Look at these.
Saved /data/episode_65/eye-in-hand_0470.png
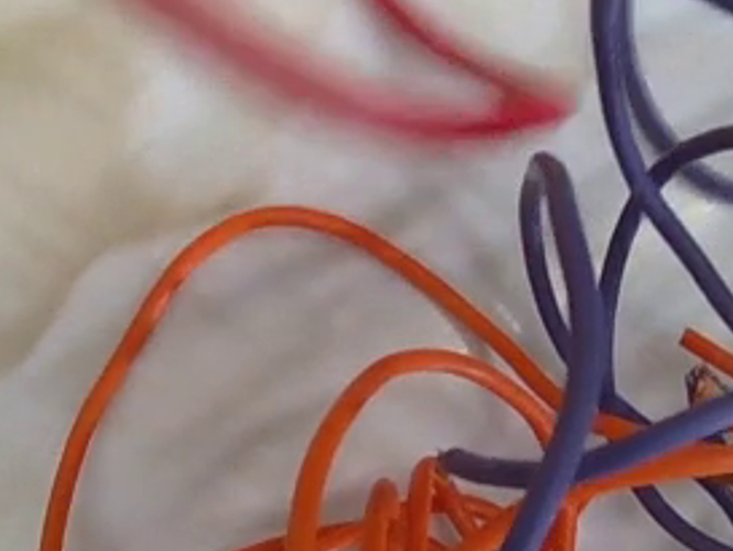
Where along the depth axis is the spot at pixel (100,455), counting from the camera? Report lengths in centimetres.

9.4 cm

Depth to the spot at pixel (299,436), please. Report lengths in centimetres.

9.8 cm

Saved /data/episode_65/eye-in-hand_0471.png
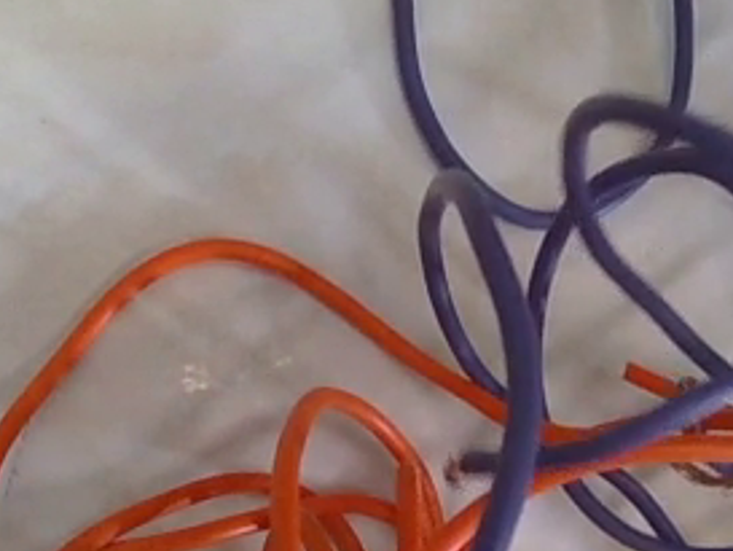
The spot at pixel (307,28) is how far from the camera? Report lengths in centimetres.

10.4 cm

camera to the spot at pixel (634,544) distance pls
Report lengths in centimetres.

10.2 cm

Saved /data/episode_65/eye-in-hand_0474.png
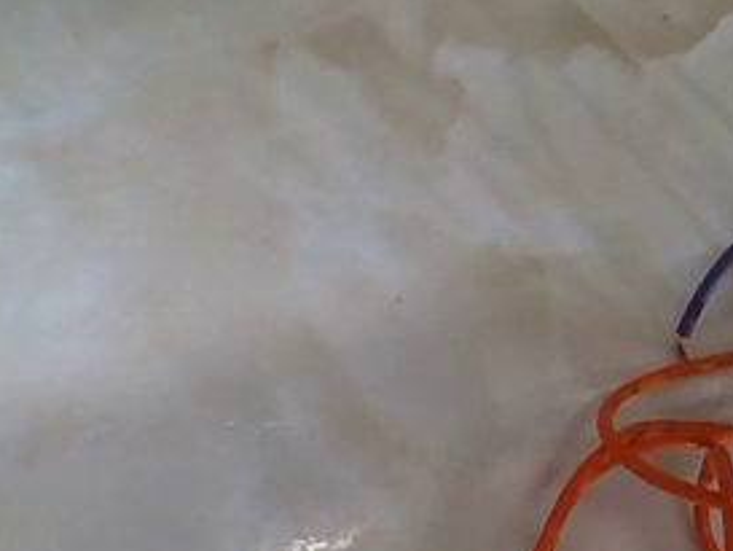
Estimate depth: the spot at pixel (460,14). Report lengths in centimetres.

14.9 cm

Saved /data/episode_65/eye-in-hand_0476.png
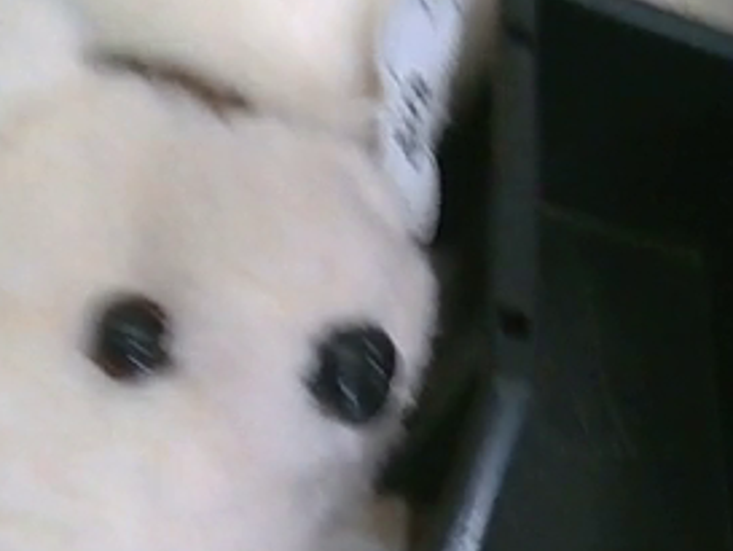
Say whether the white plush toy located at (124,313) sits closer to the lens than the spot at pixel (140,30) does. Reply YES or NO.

YES

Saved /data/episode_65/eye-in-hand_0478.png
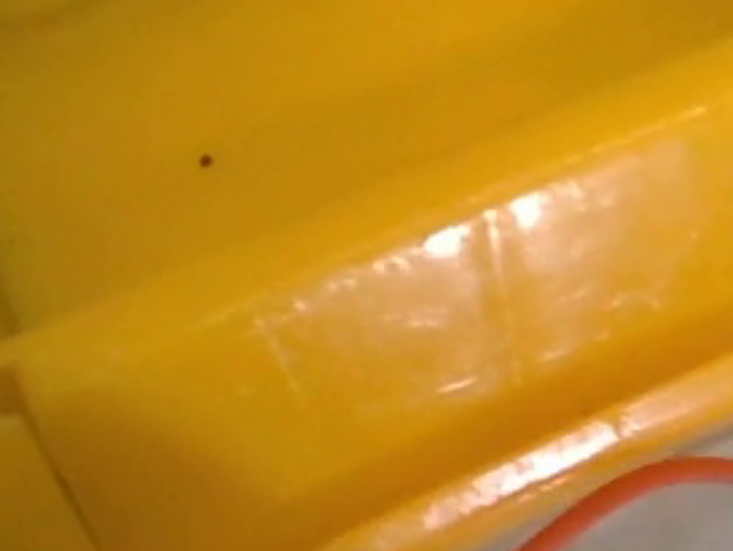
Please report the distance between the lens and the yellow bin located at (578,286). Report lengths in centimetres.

6.8 cm

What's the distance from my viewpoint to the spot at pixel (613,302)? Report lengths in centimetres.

6.9 cm

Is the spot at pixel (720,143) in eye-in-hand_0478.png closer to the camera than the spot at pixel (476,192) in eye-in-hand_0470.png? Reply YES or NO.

YES

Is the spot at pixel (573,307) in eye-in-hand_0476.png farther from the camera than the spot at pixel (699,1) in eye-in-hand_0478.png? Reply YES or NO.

YES

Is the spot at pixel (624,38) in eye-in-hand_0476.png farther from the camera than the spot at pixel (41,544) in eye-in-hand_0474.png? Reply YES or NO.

YES

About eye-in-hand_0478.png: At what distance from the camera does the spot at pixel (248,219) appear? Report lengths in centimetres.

11.0 cm

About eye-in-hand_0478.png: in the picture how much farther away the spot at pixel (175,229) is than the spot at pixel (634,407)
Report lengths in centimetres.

3.8 cm

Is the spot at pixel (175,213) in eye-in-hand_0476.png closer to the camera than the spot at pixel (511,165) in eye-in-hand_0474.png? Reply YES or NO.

NO

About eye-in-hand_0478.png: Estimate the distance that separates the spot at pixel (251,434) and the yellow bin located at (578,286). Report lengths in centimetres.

2.3 cm

